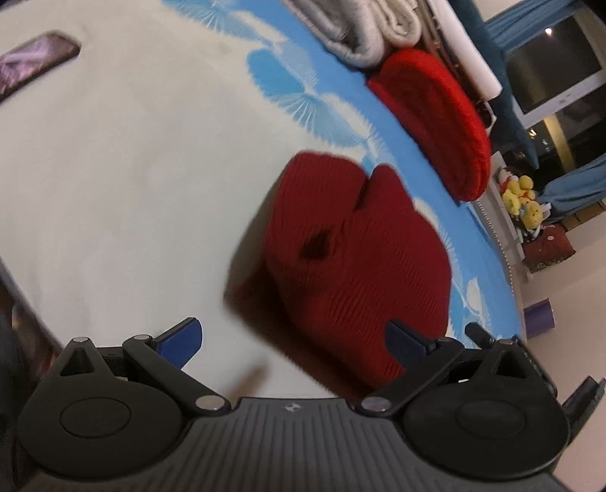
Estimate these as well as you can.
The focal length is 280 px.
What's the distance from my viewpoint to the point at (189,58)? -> Approx. 30.4 cm
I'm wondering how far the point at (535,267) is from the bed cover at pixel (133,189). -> Approx. 197.1 cm
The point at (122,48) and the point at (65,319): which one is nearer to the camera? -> The point at (65,319)
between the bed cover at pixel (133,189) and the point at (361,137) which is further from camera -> The point at (361,137)
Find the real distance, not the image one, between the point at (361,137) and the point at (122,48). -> Approx. 47.4 cm
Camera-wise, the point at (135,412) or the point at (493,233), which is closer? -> The point at (135,412)
